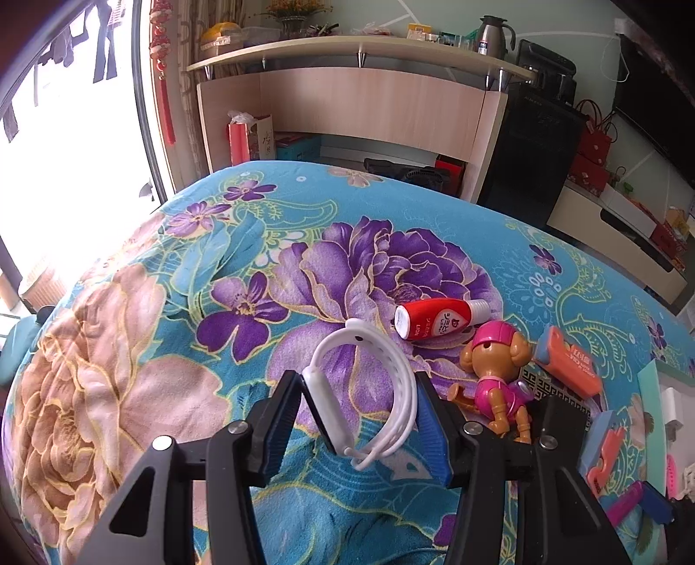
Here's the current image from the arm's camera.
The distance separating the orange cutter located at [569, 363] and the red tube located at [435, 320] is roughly 11.6cm.
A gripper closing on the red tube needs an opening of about 2.7cm.
